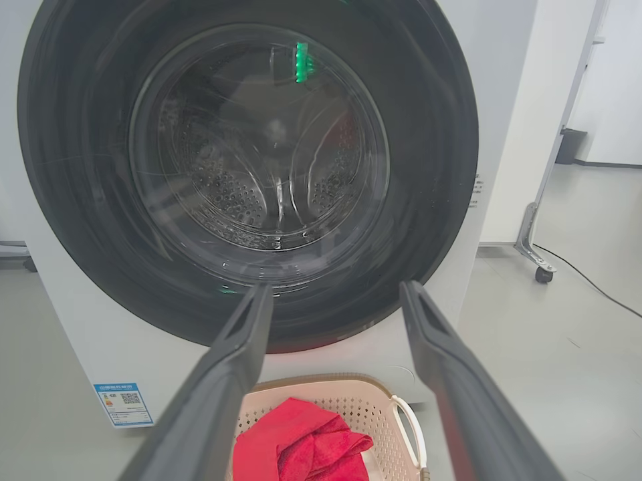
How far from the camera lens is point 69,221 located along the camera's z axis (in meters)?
0.341

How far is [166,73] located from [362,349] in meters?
0.430

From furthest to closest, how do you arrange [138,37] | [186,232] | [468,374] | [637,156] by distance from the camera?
[637,156], [186,232], [138,37], [468,374]

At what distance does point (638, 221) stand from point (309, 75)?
6.826 feet

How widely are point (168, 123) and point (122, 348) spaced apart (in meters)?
0.309

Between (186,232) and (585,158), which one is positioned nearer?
(186,232)

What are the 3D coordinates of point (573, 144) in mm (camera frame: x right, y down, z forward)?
(2145, -817, 2695)

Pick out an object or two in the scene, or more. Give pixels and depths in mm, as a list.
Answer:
- red clothes [297,441]: 409 mm
- white washing machine [503,100]: 359 mm
- caster [543,274]: 1020 mm
- cream basket [371,408]: 488 mm

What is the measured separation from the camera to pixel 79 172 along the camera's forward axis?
0.336 metres

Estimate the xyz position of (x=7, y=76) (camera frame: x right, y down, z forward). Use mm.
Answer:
(-297, -157, 309)

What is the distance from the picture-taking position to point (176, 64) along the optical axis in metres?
0.331

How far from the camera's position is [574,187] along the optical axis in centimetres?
219.4

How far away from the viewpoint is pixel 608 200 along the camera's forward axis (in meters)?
1.939

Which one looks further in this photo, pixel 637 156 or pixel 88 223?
pixel 637 156

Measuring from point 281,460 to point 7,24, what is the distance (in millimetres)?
535

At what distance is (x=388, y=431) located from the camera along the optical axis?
452 mm

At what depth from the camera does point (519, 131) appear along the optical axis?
37.45 inches

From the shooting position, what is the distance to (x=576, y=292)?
38.54 inches
